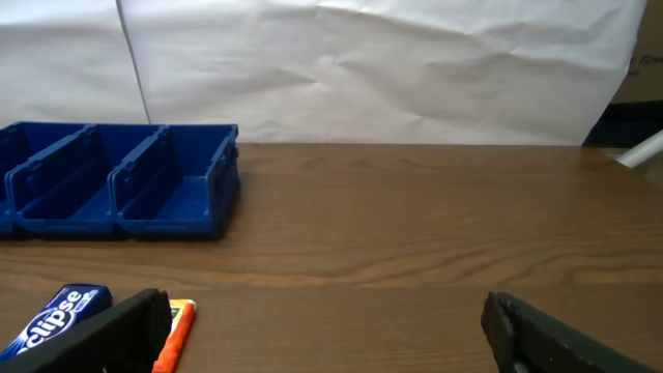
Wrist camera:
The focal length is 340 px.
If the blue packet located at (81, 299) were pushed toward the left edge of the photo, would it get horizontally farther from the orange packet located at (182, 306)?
yes

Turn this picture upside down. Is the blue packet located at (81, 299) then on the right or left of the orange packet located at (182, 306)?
right

